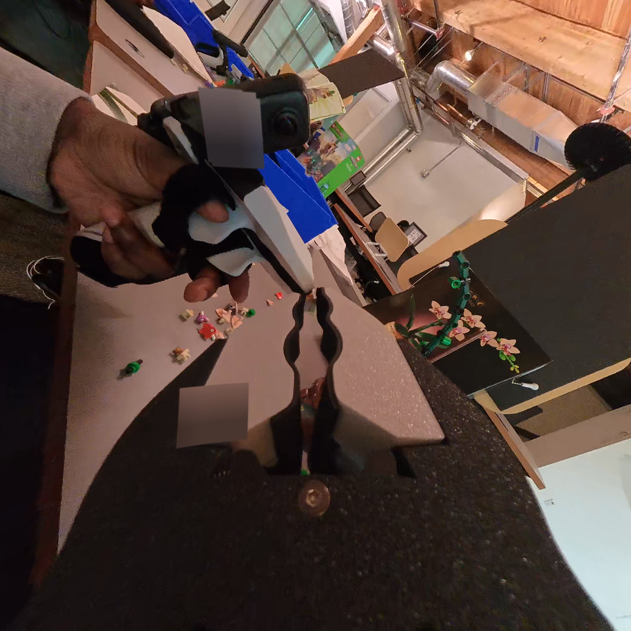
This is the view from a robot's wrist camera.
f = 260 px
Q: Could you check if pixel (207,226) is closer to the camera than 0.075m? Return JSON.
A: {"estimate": false}
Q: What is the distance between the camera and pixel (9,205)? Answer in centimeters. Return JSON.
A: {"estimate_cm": 88.8}
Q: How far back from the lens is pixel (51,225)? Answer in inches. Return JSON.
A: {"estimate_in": 37.7}
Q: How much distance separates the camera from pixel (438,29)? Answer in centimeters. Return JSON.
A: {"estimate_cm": 365.6}
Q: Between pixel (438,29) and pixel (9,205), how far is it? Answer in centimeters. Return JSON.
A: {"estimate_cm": 529.0}
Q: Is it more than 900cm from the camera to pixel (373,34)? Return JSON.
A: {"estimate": false}
